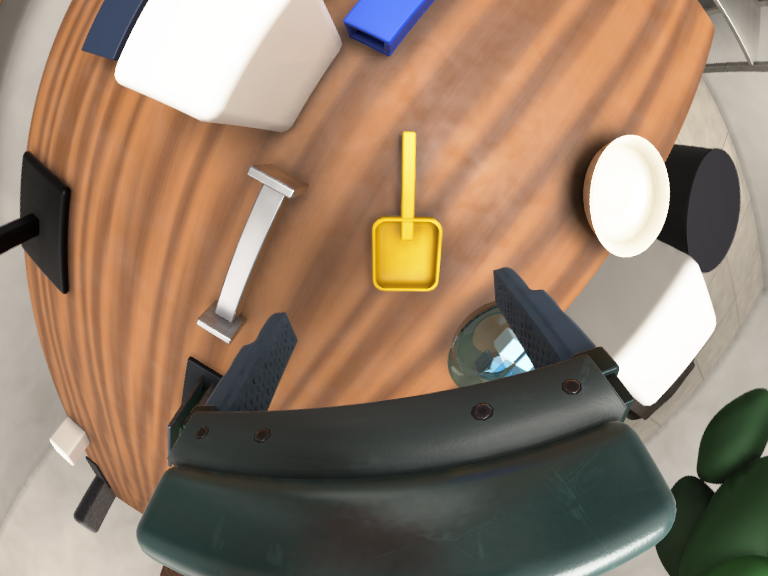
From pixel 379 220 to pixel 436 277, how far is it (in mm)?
66

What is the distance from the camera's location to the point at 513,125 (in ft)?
0.648

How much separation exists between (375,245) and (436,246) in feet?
0.163

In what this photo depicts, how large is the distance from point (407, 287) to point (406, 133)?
124 millimetres

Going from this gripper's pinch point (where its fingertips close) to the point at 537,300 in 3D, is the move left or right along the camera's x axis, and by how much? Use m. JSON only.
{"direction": "right", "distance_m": 0.058}

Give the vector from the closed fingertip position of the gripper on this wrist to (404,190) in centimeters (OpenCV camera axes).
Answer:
(1.2, -8.3, 6.0)

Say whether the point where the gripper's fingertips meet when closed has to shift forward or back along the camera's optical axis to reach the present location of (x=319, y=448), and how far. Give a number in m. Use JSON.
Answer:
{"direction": "back", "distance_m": 0.098}

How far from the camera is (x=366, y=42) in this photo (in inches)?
6.65

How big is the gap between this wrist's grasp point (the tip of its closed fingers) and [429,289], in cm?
10.0

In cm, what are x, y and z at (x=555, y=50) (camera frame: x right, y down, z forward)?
(14.6, -20.2, 16.3)

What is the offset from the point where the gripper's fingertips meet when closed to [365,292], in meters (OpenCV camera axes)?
(-0.019, -0.006, 0.112)

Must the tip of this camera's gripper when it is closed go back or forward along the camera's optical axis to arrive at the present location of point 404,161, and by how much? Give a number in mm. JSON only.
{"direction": "forward", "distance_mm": 51}

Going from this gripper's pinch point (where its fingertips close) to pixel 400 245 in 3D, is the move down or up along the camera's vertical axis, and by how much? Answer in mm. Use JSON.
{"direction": "up", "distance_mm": 45}

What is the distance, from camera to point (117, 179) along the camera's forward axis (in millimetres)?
213

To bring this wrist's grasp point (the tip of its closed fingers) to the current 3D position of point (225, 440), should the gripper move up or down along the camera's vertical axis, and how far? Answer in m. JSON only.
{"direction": "down", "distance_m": 0.028}

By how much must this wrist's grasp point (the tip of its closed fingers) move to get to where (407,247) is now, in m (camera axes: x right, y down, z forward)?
(0.017, -0.044, 0.090)

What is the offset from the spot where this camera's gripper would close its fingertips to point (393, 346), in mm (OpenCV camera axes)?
(7, 48, 136)

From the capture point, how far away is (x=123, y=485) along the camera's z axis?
26.18 inches

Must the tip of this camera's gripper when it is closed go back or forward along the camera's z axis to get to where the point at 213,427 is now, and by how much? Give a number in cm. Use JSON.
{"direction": "back", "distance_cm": 8.8}

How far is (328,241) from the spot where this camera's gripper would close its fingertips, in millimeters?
116
